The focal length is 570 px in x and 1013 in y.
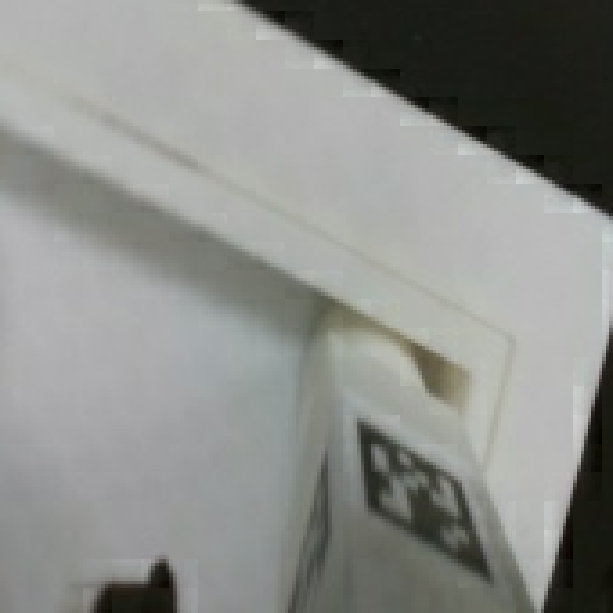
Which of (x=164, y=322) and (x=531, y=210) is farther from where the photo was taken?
(x=164, y=322)

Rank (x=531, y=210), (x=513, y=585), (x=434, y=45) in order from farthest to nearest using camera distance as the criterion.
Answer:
(x=434, y=45) → (x=531, y=210) → (x=513, y=585)

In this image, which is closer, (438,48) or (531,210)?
(531,210)

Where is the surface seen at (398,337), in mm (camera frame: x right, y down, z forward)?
(21, 4, 128)

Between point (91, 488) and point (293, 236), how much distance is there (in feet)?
0.24

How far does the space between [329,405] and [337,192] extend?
1.11 inches

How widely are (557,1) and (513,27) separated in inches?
0.44

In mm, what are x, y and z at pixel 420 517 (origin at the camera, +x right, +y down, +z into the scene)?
(17, 18, 83)

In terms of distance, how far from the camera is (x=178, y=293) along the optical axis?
149 mm

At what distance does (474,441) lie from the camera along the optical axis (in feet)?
0.41

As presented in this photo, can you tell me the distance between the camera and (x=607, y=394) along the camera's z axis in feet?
0.50

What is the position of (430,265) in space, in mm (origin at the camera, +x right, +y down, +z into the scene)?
(27, -5, 121)

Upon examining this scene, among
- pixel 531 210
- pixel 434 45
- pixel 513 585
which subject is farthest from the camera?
pixel 434 45

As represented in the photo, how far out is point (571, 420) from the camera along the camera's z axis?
0.409ft

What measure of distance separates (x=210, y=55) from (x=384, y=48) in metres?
0.05

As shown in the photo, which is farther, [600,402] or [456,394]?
[600,402]

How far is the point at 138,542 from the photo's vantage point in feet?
0.52

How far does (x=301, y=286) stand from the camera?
0.15 meters

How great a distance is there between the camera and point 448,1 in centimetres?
14.0

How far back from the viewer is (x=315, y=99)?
0.12 metres

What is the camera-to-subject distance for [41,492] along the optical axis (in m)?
0.16

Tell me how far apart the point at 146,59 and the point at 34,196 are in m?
0.05
